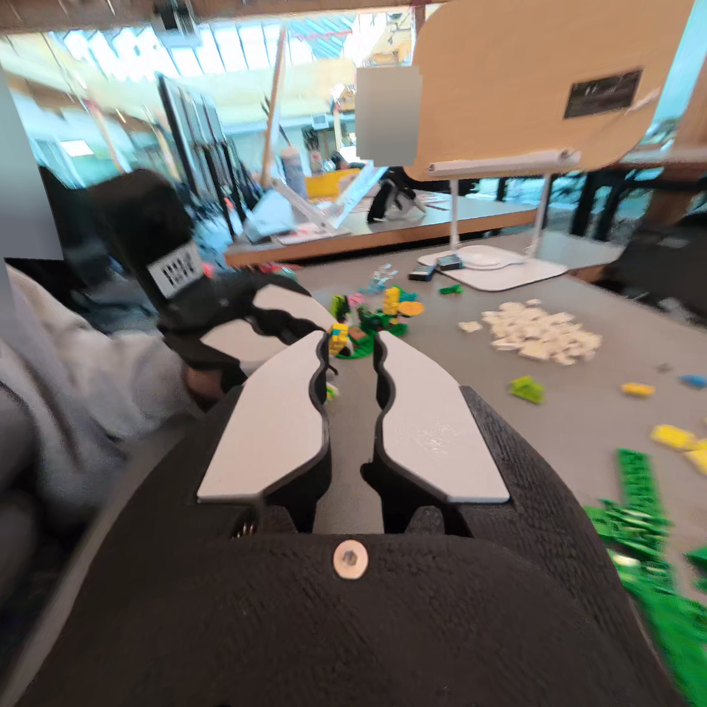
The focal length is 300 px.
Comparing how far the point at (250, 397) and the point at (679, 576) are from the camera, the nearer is the point at (250, 397).
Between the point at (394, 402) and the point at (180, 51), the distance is 6948 millimeters.
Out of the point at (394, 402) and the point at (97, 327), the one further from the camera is the point at (97, 327).
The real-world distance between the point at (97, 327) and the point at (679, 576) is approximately 3083 millimeters.
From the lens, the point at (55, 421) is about 263 millimeters away.
